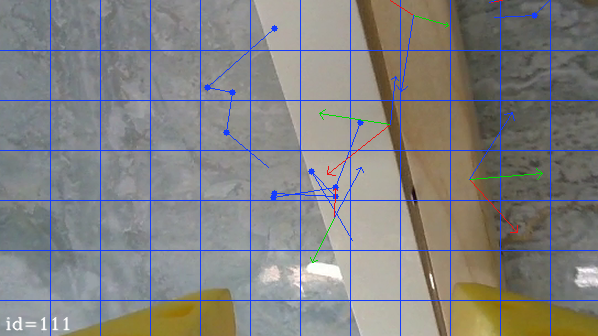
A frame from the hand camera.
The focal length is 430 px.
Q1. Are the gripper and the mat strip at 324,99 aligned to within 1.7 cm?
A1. Nope

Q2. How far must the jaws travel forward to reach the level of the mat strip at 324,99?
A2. 3 cm

